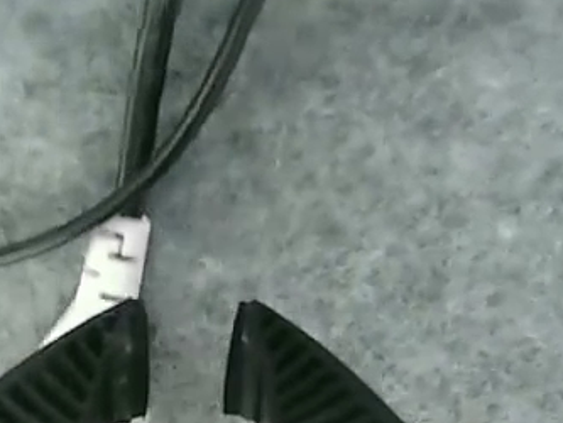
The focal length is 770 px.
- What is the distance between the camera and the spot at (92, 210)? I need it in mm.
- About 127 mm.
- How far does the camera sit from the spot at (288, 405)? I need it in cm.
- About 10.2 cm.
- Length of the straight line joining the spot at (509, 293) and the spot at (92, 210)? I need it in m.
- About 0.075 m.
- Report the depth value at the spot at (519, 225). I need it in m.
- About 0.138 m.
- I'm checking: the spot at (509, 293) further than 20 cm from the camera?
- Nope.
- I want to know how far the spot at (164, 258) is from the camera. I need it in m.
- About 0.135 m.
